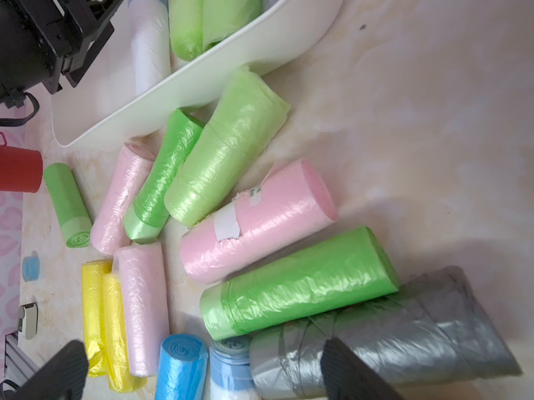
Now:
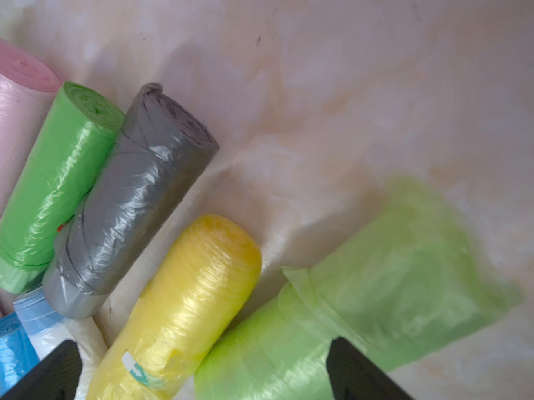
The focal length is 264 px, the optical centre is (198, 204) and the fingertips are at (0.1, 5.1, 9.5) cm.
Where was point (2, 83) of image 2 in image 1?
[306, 201]
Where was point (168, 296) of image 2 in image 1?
out of view
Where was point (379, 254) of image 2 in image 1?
out of view
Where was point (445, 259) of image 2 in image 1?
out of view
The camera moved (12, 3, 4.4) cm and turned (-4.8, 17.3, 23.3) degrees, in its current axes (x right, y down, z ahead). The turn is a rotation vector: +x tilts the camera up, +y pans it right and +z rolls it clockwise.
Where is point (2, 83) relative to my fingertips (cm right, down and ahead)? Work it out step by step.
In image 1: (306, 201)
Lens distortion: small
Without the rotation = (306, 201) rotated by (4.8, -17.3, -23.3) degrees = (210, 156)
Parallax in x = 210 - 2 = 208 px
Pixels from centre = 210 - 198 = 12 px
Depth = (focal length * move right - pixels from centre * move ahead) / parallax = (264 * 12 - 12 * 4.4) / 208 = (3168 - 52.8) / 208 = 3115.2 / 208 = 15.0 cm
Right of the camera ~ -11.2 cm
Down from the camera ~ -6.4 cm
Offset = (right, down, depth) - fingertips = (-11.2, -6.4, 15.0) - (0.1, 5.1, 9.5) = (-11.3, -11.5, 5.5) cm
Between the fingers? no
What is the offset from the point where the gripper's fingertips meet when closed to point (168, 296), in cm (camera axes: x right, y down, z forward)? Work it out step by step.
In image 1: out of view, so can't triangulate
Depth ~ 13.6 cm
Right of the camera ~ -1.6 cm
Down from the camera ~ 4.4 cm
Offset = (right, down, depth) - fingertips = (-1.6, 4.4, 13.6) - (0.1, 5.1, 9.5) = (-1.7, -0.7, 4.1) cm
Between the fingers? no
